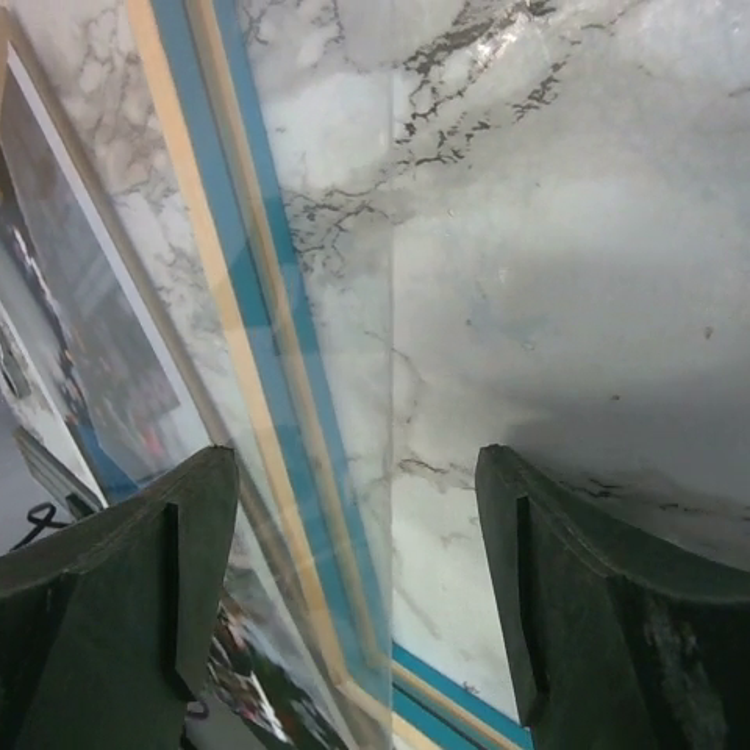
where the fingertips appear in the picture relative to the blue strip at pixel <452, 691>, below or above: Above.
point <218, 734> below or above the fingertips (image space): Below.
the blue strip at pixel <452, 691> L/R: Right.
